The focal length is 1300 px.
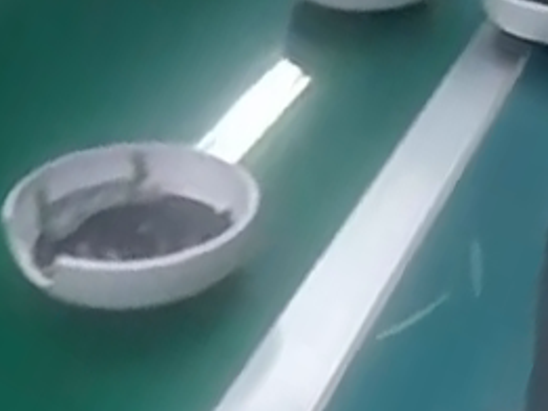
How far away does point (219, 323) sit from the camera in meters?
1.068

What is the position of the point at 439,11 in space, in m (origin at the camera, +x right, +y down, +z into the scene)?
(0.119, -0.139, 0.920)

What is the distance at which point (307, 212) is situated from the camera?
3.325 feet

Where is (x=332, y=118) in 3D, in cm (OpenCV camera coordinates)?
(4.4, -6.6, 97.0)

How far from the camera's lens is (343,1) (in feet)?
2.989

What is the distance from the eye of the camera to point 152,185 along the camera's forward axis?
66.3 centimetres

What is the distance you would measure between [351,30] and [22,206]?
1.224 ft

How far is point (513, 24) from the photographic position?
2.809 ft

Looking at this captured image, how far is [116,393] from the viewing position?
3.506 feet

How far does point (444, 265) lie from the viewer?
0.665m

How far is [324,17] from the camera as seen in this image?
0.926 metres

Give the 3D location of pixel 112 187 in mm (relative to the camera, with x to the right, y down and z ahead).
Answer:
(-82, -9, 665)

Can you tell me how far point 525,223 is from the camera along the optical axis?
2.170 feet
